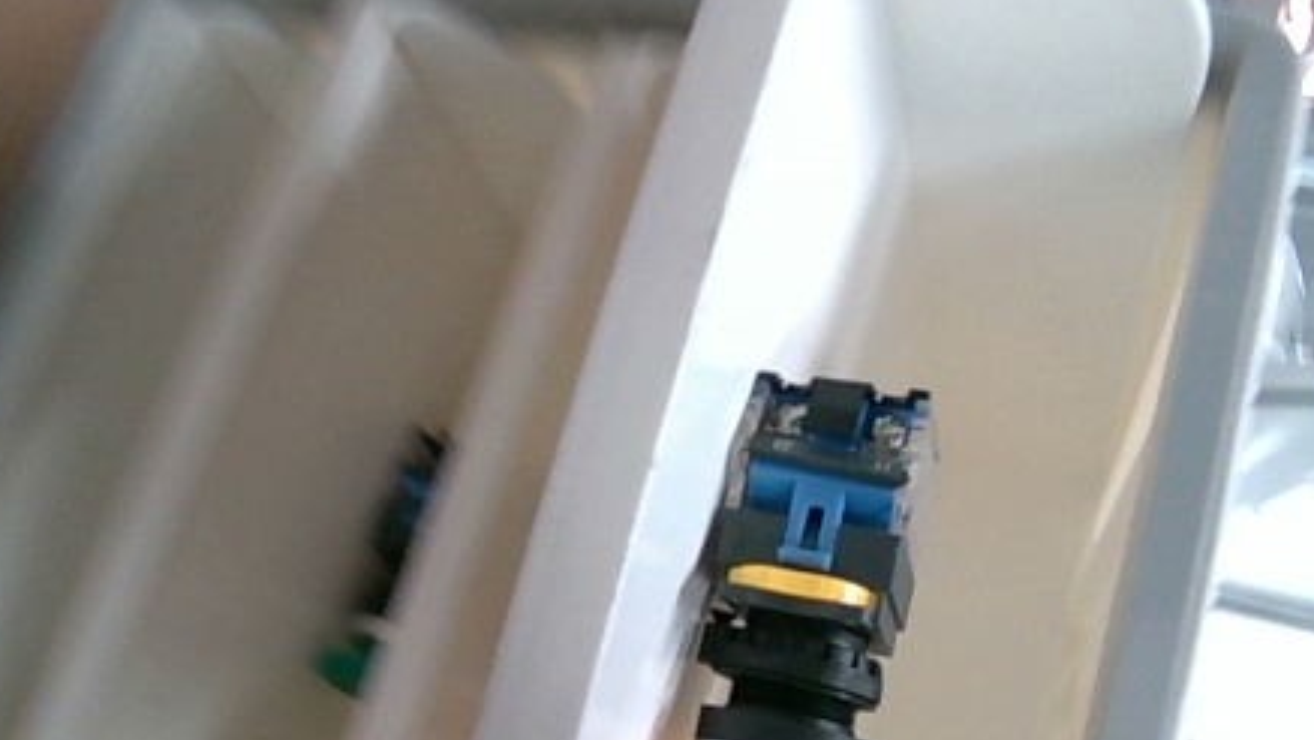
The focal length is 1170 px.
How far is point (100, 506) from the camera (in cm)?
29.6
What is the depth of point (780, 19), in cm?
14.1
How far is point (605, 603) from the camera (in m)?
0.127
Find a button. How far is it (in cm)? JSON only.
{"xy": [804, 636], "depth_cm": 18.4}
